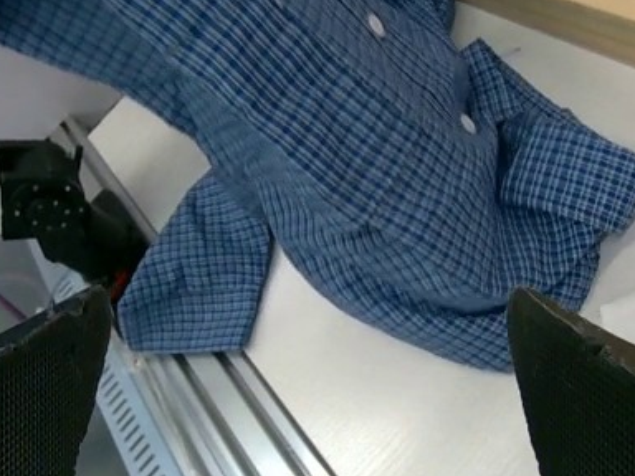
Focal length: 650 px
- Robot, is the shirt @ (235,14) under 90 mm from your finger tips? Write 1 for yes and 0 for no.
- 0
